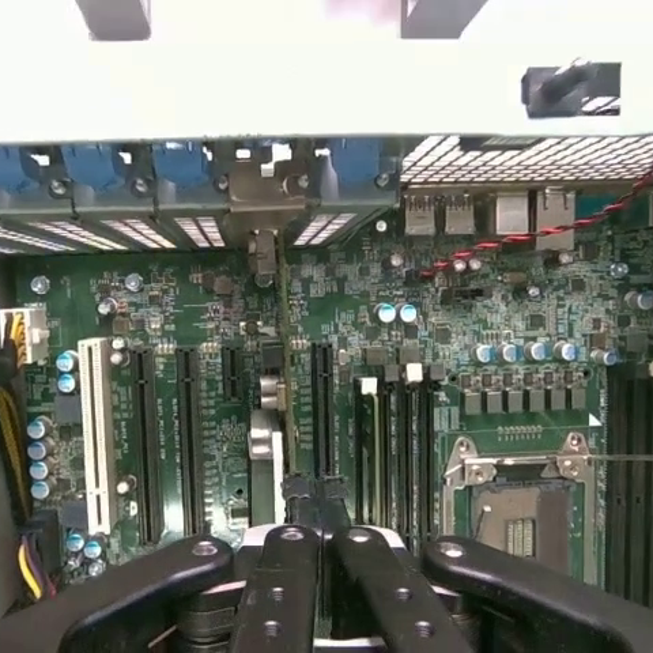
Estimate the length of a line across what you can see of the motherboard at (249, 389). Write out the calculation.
Physical size ~ 27.7 cm
Edge pixels: (25, 388), (609, 391)
Apparent size = sqrt((609 - 25)**2 + (391 - 388)**2) = 584 px
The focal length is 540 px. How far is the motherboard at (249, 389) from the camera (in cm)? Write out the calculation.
Distance from the camera = focal length * physical size / apparent size = 540 * 27.7 / 584 = 25.6 cm
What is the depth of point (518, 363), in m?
0.255
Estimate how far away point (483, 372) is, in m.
0.255
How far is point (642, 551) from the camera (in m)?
0.264
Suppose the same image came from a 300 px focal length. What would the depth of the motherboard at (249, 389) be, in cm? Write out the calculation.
Distance from the camera = focal length * physical size / apparent size = 300 * 27.7 / 584 = 14.2 cm
